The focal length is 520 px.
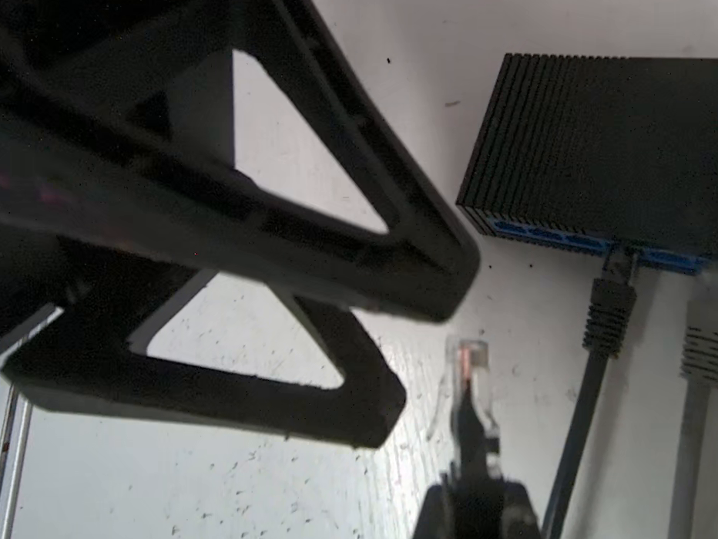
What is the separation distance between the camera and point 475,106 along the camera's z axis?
233 mm

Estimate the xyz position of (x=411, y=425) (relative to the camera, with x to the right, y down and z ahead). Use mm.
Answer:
(22, 55, 206)

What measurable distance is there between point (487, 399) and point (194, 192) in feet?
0.187

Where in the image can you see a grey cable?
(703, 341)

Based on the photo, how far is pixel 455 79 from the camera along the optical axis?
0.804 ft

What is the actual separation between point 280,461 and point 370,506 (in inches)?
1.89

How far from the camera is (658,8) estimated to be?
191 mm

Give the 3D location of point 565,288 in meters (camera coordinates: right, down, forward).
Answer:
(0.077, 0.007, 0.184)

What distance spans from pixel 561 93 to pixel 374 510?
161mm

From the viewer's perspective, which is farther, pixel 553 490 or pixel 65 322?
pixel 553 490

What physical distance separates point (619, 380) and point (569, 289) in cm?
3.5

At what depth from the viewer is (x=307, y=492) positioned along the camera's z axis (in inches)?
8.86

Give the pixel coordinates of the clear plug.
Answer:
[468,379]

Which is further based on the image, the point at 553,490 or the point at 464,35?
the point at 464,35

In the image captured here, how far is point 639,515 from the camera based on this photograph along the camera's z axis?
0.151 metres

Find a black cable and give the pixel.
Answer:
(611, 302)

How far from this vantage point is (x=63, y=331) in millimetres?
131

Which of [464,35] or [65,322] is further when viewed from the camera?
[464,35]

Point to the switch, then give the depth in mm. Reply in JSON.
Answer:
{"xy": [699, 140], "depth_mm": 144}

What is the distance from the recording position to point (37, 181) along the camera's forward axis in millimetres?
73

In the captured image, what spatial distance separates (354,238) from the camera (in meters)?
0.080
